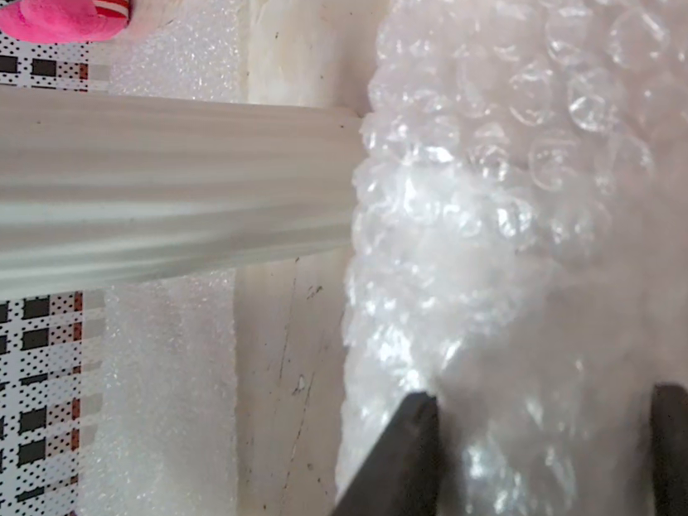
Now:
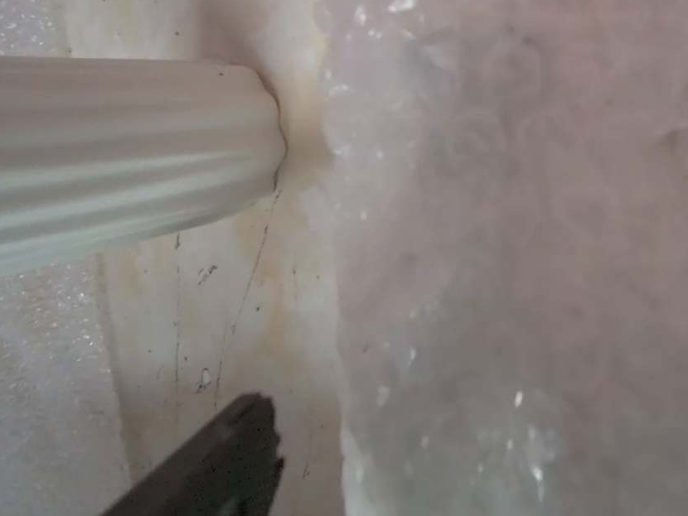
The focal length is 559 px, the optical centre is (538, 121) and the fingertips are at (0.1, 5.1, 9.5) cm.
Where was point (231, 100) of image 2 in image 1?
[345, 151]
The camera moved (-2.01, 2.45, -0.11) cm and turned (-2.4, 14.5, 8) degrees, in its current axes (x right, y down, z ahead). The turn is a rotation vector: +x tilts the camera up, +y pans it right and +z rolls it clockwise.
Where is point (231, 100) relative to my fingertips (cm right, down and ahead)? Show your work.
Same point in image 1: (345, 151)
Lens distortion: small
Corrected for the turn = (345, 151) rotated by (2.4, -14.5, -8) degrees = (174, 171)
Parallax in y = 171 − 100 = 71 px
Pixels from centre = 171 − 121 = 50 px
Depth = (focal length × move down − pixels from centre × move ahead) / parallax = (559 × 2.45 − 50 × (-0.11)) / 71 = (1369.55 − (-5.5)) / 71 = 1375.05 / 71 = 19.4 cm
Right of the camera = (x − centre x) × depth / focal length = (231 − 538) × 19.4 / 559 = -10.7 cm
Down from the camera = (y − centre y) × depth / focal length = (100 − 121) × 19.4 / 559 = -0.7 cm
Offset = (right, down, depth) − fingertips = (-10.7, -0.7, 19.4) − (0.1, 5.1, 9.5) = (-10.8, -5.8, 9.9) cm
Would closing now pinch that exact spot? no
